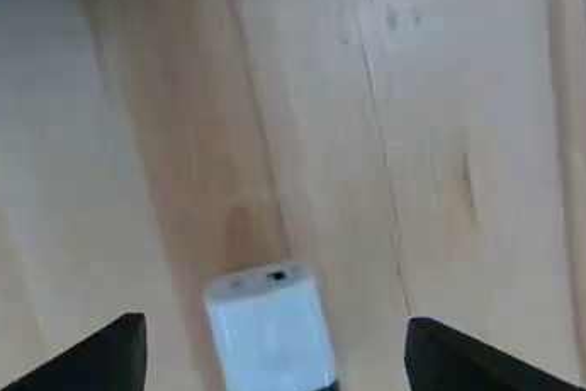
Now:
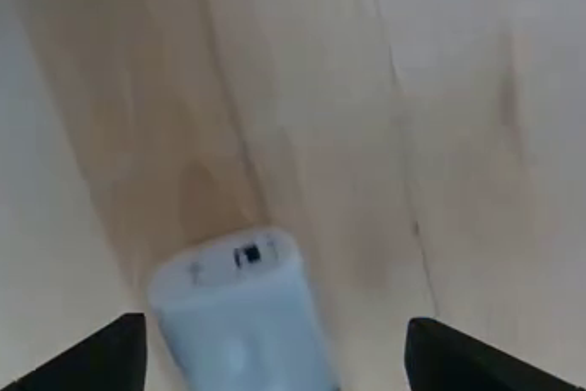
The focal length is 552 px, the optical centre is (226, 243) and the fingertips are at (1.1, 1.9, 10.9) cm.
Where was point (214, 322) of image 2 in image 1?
[247, 319]
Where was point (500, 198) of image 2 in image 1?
[461, 248]
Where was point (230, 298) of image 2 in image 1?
[261, 303]
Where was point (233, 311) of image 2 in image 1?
[262, 313]
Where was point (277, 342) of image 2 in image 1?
[295, 335]
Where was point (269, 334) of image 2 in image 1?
[287, 331]
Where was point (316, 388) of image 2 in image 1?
[322, 373]
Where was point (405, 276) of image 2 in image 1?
[391, 301]
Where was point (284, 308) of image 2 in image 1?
[300, 314]
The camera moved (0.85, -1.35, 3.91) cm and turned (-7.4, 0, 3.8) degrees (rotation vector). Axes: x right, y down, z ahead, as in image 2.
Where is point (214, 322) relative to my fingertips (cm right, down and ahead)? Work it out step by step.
Same point in image 1: (247, 319)
Lens distortion: small
Without the rotation = (247, 319) rotated by (7.4, 0, -3.8) degrees = (249, 246)
Shift in y = 246 - 322 = -76 px
Pixels from centre = 246 - 243 = 3 px
Depth = (focal length * move down - pixels from centre * move ahead) / shift = (552 * (-1.35) - 3 * 3.91) / (-76) = (-745.2 - 11.73) / (-76) = -756.93 / (-76) = 10.0 cm
Right of the camera = (x - centre x) * depth / focal length = (214 - 226) * 10.0 / 552 = -0.2 cm
Down from the camera = (y - centre y) * depth / focal length = (322 - 243) * 10.0 / 552 = 1.4 cm
From the fingertips = (right, down, depth) - fingertips = (-0.2, 1.4, 10.0) - (1.1, 1.9, 10.9) = (-1.3, -0.5, -0.9) cm
Between the fingers? yes
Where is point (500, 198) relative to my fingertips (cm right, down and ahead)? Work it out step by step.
Same point in image 1: (461, 248)
Lens distortion: small
Without the rotation = (461, 248) rotated by (7.4, 0, -3.8) degrees = (461, 161)
Shift in x = 461 - 500 = -39 px
Pixels from centre = 461 - 226 = 235 px
Depth = (focal length * move right - pixels from centre * move ahead) / shift = (552 * 0.85 - 235 * 3.91) / (-39) = (469.2 - 918.85) / (-39) = -449.65 / (-39) = 11.5 cm
Right of the camera = (x - centre x) * depth / focal length = (500 - 226) * 11.5 / 552 = 5.7 cm
Down from the camera = (y - centre y) * depth / focal length = (198 - 243) * 11.5 / 552 = -0.9 cm
From the fingertips = (right, down, depth) - fingertips = (5.7, -0.9, 11.5) - (1.1, 1.9, 10.9) = (4.6, -2.8, 0.6) cm
Between the fingers? no
